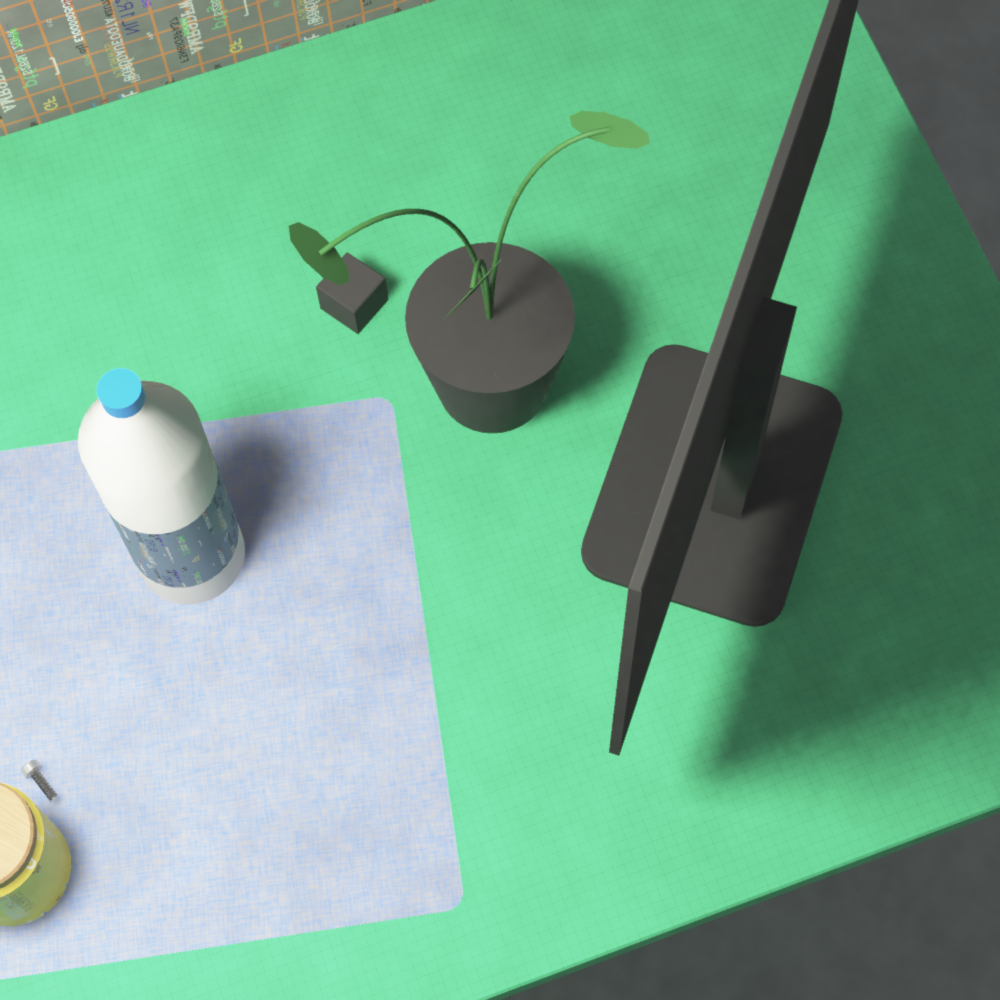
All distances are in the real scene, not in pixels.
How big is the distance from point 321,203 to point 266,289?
9.6 cm

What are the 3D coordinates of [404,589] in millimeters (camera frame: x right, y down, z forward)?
(-77, 72, 1655)

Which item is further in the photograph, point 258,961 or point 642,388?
point 642,388

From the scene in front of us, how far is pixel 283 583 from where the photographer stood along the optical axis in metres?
1.659

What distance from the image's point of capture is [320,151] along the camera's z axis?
181.5cm

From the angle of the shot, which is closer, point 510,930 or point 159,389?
point 159,389

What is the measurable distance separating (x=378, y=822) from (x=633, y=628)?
0.445 metres

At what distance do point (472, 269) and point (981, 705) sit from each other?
0.528 m

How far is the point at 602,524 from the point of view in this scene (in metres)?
1.664

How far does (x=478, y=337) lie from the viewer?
160.7 centimetres

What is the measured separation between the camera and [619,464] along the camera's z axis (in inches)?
66.30

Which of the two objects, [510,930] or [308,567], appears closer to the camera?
[510,930]

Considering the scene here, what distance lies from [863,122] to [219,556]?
69.5 cm

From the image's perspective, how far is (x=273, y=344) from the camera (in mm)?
1743

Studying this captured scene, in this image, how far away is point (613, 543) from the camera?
1.657m

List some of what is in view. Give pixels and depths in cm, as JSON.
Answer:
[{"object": "cube", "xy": [354, 295], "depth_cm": 171.2}, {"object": "bolt", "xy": [39, 779], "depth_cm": 158.9}]

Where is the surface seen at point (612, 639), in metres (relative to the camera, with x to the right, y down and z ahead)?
(0.090, 0.111, 1.637)

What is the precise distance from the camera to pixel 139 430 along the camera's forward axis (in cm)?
140.6
